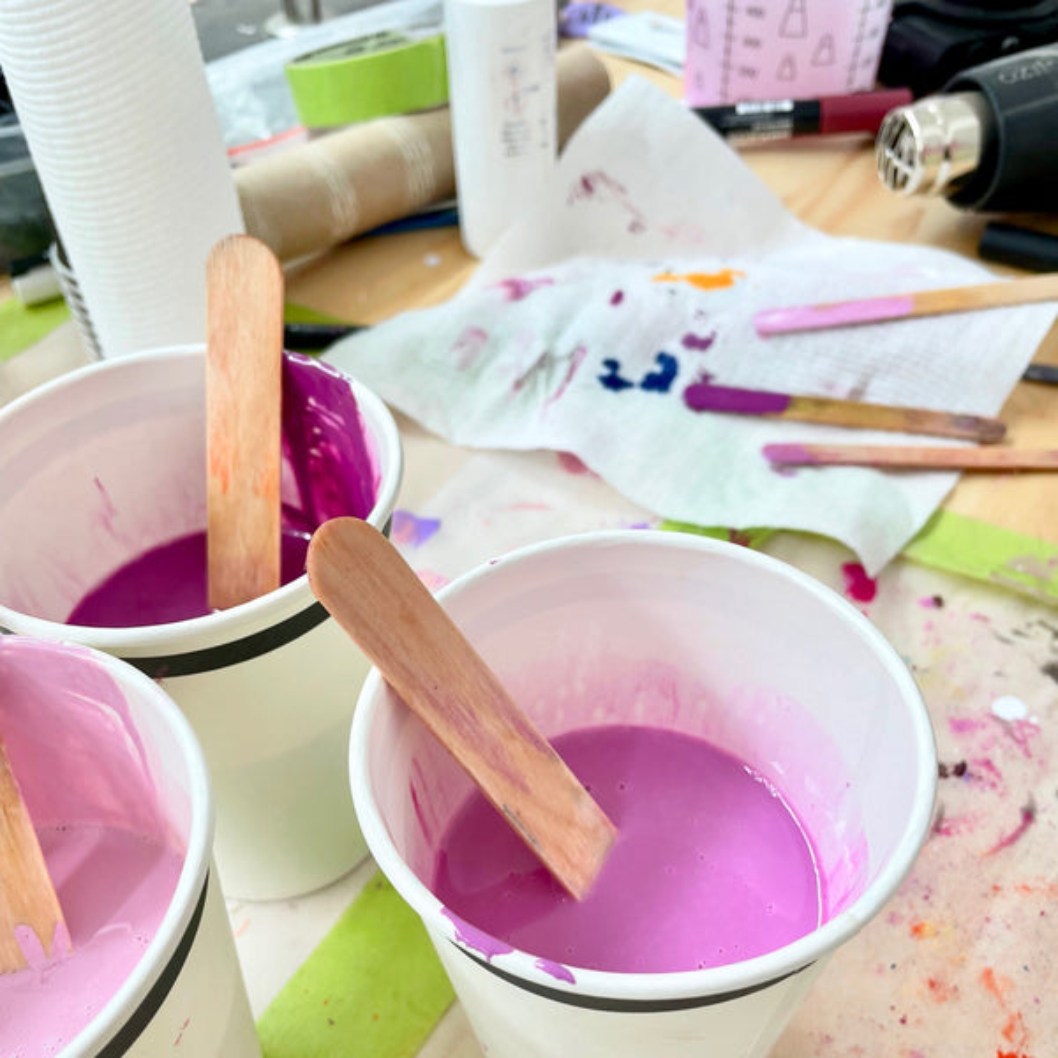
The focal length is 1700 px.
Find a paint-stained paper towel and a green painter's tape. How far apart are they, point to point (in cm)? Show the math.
Paint-stained paper towel: at (688, 316), depth ≈ 68.6 cm
Green painter's tape: at (369, 78), depth ≈ 75.0 cm
Difference in the image plane ≈ 17.6 cm
Depth difference = 75.0 − 68.6 = 6.4 cm
Distance = √(difference in the image plane² + depth difference²) = √(17.6² + 6.4²) = 18.7 cm
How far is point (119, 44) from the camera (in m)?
0.570
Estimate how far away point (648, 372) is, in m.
0.673
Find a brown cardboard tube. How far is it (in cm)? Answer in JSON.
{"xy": [379, 168], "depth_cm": 74.3}
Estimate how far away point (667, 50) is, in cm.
86.1
